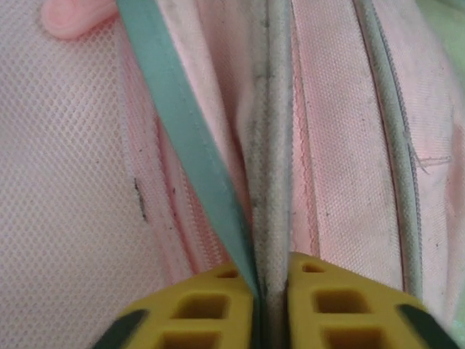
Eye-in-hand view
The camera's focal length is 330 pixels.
> Relative to the hand, does the teal strip fall on the left or right?
Left
> in my own camera frame should I move up or down so I'm pointing straight at the teal strip
Up
> Could you estimate how far the teal strip is from the camera?
Approx. 7.1 cm
